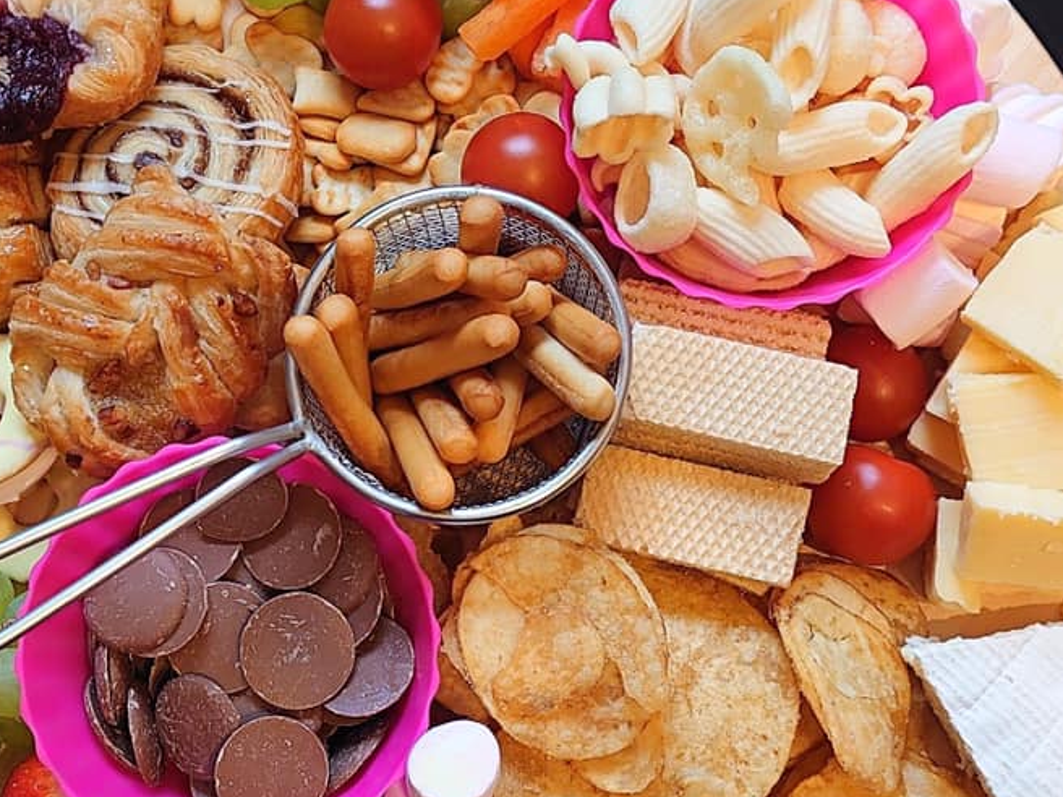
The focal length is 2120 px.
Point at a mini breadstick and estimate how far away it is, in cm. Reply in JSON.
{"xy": [341, 397], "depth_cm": 44.1}
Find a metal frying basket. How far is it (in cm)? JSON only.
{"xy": [321, 434], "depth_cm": 45.6}
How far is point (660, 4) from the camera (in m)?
0.47
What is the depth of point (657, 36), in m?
0.47
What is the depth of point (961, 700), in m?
0.47
